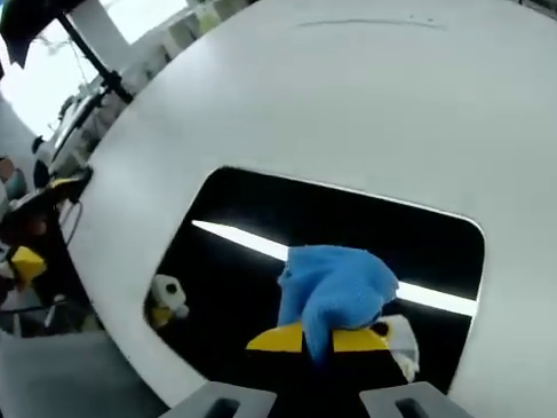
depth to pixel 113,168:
36.7cm
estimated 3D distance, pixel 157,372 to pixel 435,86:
37.1cm
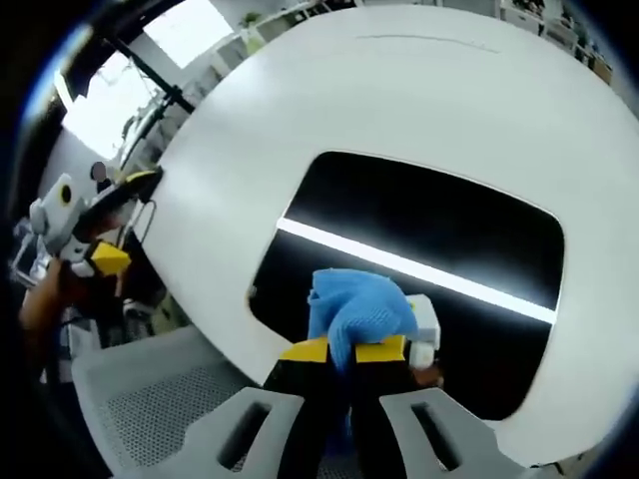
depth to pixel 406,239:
13.6cm
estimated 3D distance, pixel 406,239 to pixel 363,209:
3.9cm
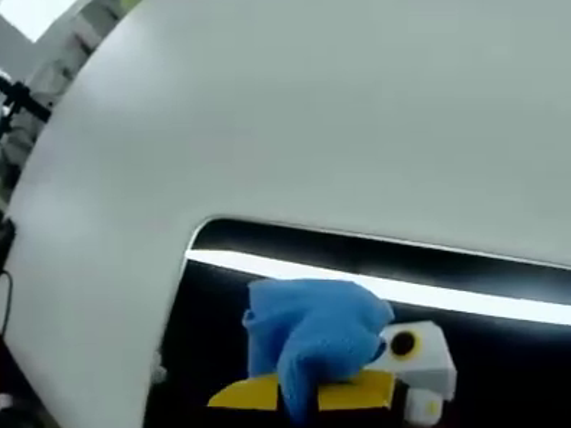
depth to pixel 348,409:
7.1cm
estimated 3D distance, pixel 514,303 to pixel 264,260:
12.4cm
